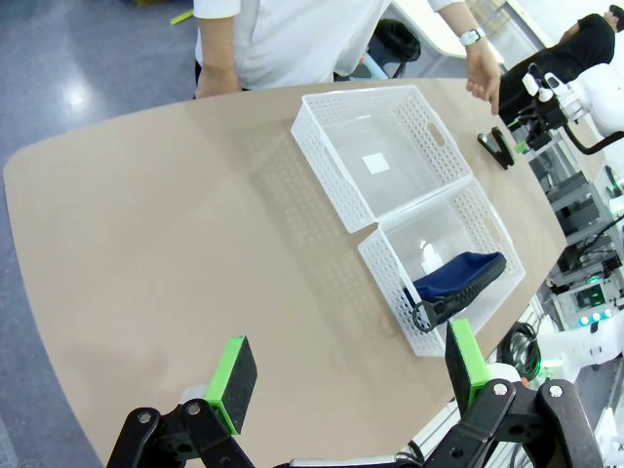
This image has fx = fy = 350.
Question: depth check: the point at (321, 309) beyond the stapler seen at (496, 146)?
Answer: No.

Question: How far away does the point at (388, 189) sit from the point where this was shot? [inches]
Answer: Around 23.6 in.

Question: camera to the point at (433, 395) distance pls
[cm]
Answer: Around 49.4 cm.

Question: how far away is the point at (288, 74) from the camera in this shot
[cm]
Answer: Around 66.0 cm.

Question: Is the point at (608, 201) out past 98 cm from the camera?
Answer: Yes.

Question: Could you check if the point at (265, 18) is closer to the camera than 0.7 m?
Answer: Yes.

